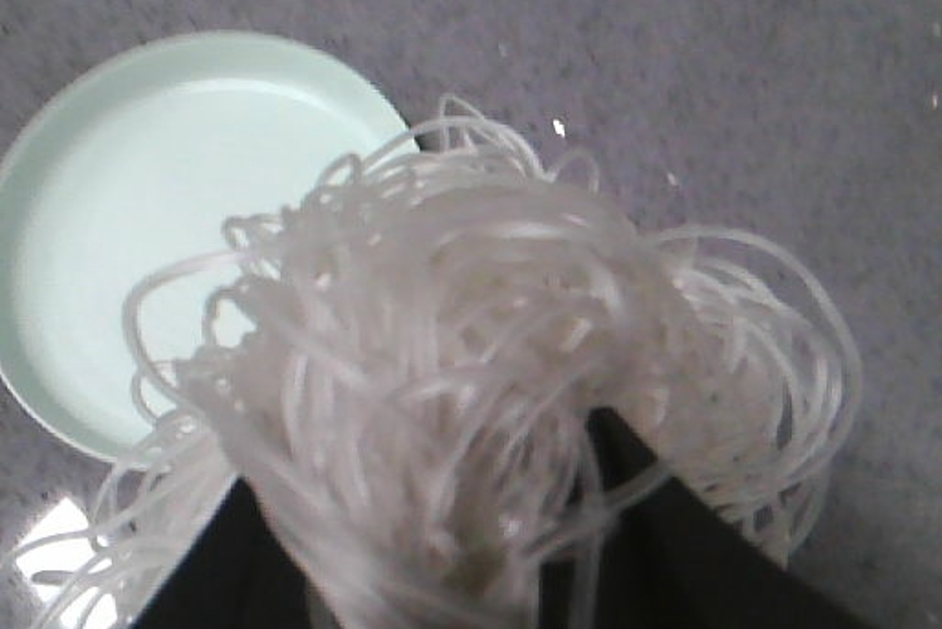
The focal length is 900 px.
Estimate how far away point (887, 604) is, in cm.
31.5
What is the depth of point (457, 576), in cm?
9.1
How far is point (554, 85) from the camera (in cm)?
40.9
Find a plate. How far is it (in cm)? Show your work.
Location: (187, 132)
Edges: (3, 377), (289, 40)
Apparent span = √((289 - 3)² + (377 - 40)²) = 442 px
Actual span ≈ 17.9 cm
Distance = focal length × actual span / apparent span = 900 × 17.9 / 442 = 36.4 cm
